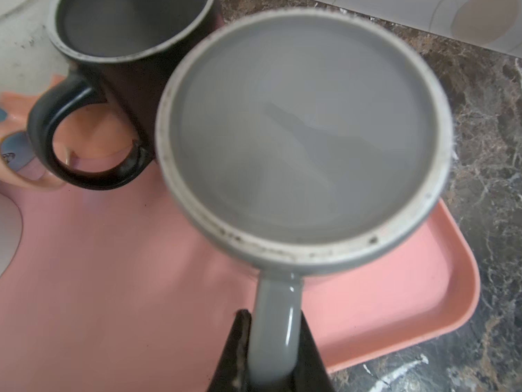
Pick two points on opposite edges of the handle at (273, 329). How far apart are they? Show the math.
True size ≈ 1.3 cm
Edge pixels: (251, 327), (299, 332)
Size in the image = √((299 − 251)² + (332 − 327)²) = 48 px
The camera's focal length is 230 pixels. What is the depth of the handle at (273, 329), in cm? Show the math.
Depth = focal length × true size / size in the image = 230 × 1.3 / 48 = 6.2 cm
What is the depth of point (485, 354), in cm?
13.6
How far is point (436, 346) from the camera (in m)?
0.138
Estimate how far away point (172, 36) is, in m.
0.100
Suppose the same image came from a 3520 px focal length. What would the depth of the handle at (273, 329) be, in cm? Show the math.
Depth = focal length × true size / size in the image = 3520 × 1.3 / 48 = 95.3 cm
